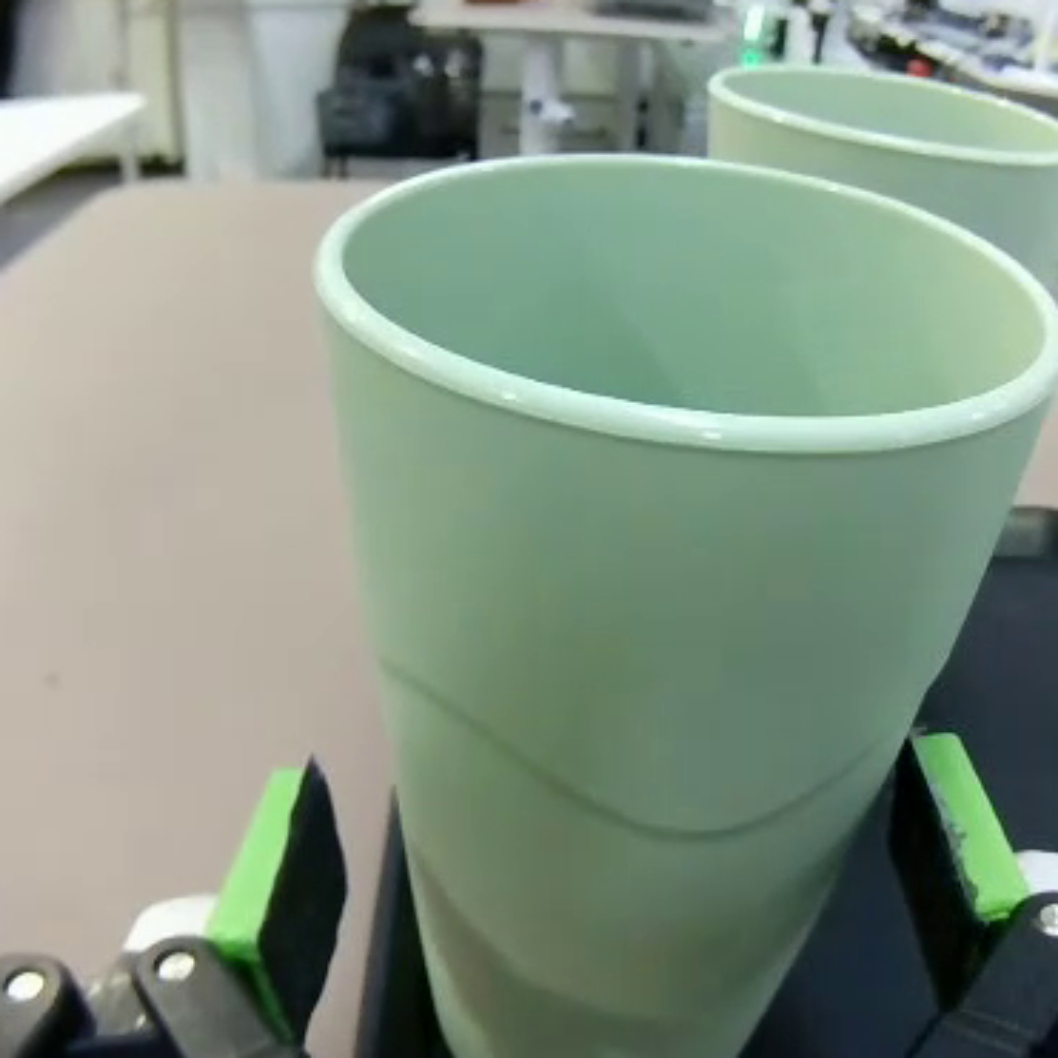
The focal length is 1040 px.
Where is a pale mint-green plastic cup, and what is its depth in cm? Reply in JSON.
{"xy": [688, 426], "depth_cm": 8.2}
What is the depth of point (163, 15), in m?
3.335
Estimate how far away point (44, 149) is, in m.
0.846
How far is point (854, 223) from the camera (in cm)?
14.2
